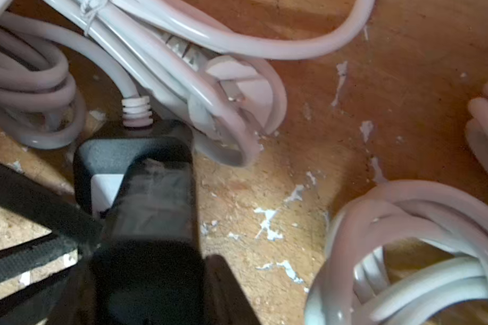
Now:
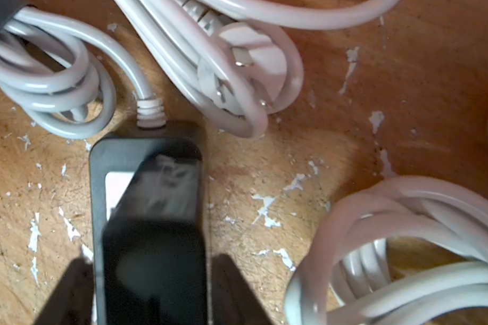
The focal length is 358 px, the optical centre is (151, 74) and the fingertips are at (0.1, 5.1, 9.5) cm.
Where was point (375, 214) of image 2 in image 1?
[381, 218]
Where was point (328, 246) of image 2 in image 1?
[347, 253]
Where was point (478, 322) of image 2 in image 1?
[467, 314]
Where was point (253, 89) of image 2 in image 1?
[243, 119]
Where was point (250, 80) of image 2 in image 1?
[240, 111]
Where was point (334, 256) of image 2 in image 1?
[349, 261]
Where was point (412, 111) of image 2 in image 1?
[397, 120]
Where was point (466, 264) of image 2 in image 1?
[455, 260]
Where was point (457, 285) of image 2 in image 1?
[450, 281]
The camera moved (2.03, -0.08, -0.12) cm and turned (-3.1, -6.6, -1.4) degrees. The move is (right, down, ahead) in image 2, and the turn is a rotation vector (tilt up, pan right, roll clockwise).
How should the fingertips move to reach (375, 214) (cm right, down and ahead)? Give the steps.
Same point in image 1: (381, 218)
Lens distortion: small
With the camera's turn undone = (381, 218) rotated by (3.1, 6.6, 1.4) degrees = (434, 214)
Parallax in x = 434 - 375 = 59 px
Pixels from centre = 434 - 151 = 283 px
Depth = (focal length * move right - pixels from centre * move ahead) / parallax = (358 * 2.03 - 283 * (-0.12)) / 59 = (726.74 - (-33.96)) / 59 = 760.7 / 59 = 12.9 cm
Right of the camera: about 8.1 cm
Down from the camera: about 4.7 cm
From the fingertips = (right, down, depth) - fingertips = (8.1, 4.7, 12.9) - (0.1, 5.1, 9.5) = (8.0, -0.4, 3.4) cm
Between the fingers? no
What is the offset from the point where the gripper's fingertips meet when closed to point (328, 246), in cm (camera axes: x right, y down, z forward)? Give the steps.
Same point in image 1: (347, 253)
Lens distortion: small
With the camera's turn undone = (347, 253) rotated by (3.1, 6.6, 1.4) degrees = (394, 247)
Parallax in x = 394 - 328 = 66 px
Pixels from centre = 394 - 151 = 243 px
Depth = (focal length * move right - pixels from centre * move ahead) / parallax = (358 * 2.03 - 243 * (-0.12)) / 66 = (726.74 - (-29.16)) / 66 = 755.9 / 66 = 11.5 cm
Right of the camera: about 5.7 cm
Down from the camera: about 5.2 cm
From the fingertips = (right, down, depth) - fingertips = (5.7, 5.2, 11.5) - (0.1, 5.1, 9.5) = (5.6, 0.1, 2.0) cm
Between the fingers? no
